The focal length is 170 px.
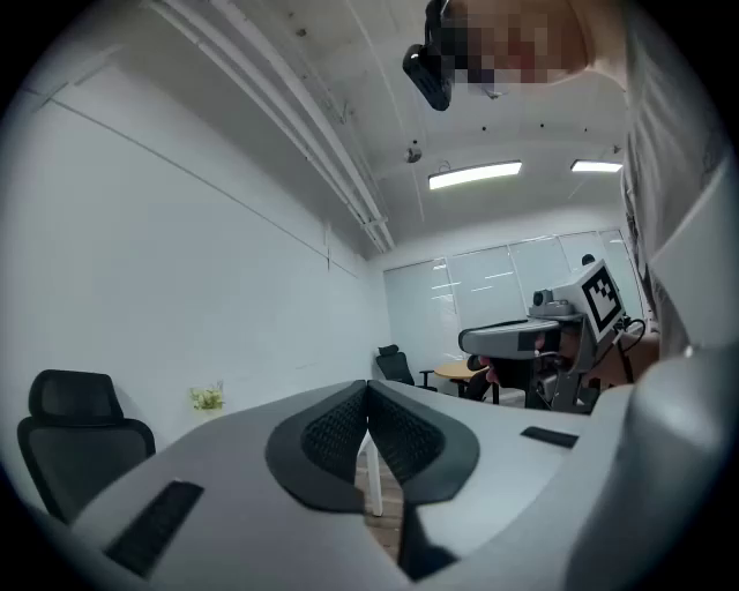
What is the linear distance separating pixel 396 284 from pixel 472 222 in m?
1.556

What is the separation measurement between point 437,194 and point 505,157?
48.72 inches

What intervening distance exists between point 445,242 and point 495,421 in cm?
281.2

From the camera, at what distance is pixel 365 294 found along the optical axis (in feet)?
8.458

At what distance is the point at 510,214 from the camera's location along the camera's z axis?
2.085 m

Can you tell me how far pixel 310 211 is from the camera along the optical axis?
5.272 ft

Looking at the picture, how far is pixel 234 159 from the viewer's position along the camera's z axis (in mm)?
807

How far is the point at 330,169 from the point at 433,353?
97.79 inches

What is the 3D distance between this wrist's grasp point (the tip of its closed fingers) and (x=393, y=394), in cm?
3.0

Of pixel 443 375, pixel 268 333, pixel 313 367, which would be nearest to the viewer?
pixel 268 333

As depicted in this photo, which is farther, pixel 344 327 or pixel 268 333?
pixel 344 327

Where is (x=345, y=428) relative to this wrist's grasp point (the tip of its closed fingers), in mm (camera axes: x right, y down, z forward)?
(-18, 13, -37)

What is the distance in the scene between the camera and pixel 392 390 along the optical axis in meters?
0.085

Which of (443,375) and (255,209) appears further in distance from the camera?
(443,375)

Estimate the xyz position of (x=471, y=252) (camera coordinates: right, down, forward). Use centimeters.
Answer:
(154.5, -62.5, 229.0)

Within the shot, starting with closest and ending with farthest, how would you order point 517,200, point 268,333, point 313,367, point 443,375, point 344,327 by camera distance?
point 268,333 < point 313,367 < point 443,375 < point 344,327 < point 517,200

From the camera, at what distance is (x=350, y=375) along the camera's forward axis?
1.717m

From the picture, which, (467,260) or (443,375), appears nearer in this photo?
(443,375)

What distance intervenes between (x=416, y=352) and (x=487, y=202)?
8.585 feet

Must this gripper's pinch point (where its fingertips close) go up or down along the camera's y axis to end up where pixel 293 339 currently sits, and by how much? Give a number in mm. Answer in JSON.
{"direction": "down", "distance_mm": 259}

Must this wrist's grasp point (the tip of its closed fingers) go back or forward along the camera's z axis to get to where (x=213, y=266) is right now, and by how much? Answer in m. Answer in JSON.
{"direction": "forward", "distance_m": 0.575}

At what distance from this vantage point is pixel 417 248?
8.648 feet

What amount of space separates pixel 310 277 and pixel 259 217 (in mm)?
621

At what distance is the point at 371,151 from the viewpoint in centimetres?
191.0

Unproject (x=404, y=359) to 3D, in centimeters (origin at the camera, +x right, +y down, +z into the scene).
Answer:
(52.5, 89.4, 227.2)

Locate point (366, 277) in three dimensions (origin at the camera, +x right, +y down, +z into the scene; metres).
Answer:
(0.002, -0.277, 2.794)

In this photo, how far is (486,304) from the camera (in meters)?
2.105
